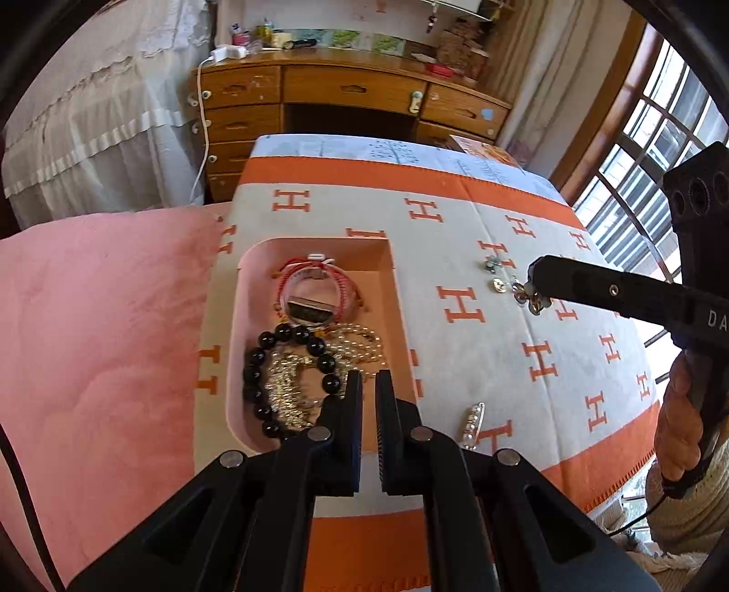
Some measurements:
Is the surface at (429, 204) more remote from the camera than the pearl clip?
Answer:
yep
